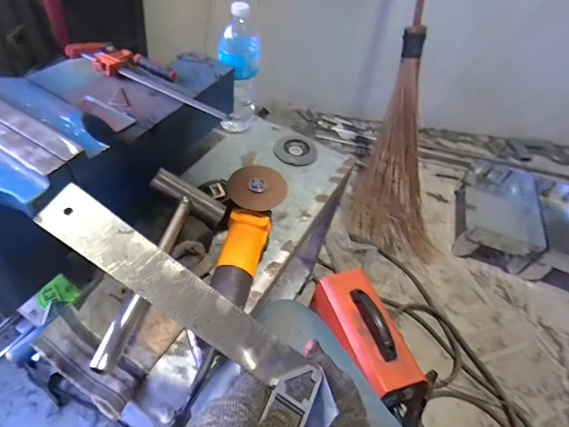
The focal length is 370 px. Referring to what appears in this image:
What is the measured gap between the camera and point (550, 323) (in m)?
1.288

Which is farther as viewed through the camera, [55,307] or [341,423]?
[55,307]

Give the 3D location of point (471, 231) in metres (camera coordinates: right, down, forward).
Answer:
(0.611, 0.060, 1.299)

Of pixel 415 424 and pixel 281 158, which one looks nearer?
pixel 281 158

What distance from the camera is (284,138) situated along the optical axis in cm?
83.6

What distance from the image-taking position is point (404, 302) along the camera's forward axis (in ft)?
4.043

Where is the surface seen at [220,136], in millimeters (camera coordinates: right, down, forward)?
(-139, -167, 801)

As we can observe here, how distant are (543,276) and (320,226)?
867 millimetres

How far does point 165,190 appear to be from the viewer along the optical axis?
21.63 inches

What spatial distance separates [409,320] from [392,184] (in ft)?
1.652

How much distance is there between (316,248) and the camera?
1.054 m

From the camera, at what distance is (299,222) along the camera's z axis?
2.248 ft

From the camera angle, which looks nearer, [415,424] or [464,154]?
[415,424]

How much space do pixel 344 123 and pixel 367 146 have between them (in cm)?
16.8

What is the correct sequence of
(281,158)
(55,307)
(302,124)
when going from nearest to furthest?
(55,307), (281,158), (302,124)

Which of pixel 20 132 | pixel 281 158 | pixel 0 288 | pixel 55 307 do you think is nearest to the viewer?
pixel 20 132

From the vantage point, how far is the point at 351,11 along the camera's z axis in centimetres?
155.2

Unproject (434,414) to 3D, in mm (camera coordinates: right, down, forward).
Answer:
(388, 526, 1023)

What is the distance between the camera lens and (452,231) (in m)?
1.481

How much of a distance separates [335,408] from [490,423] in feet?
3.006

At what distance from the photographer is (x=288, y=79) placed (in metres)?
2.012

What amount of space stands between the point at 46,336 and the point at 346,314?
2.292 feet

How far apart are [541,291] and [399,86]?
837 millimetres
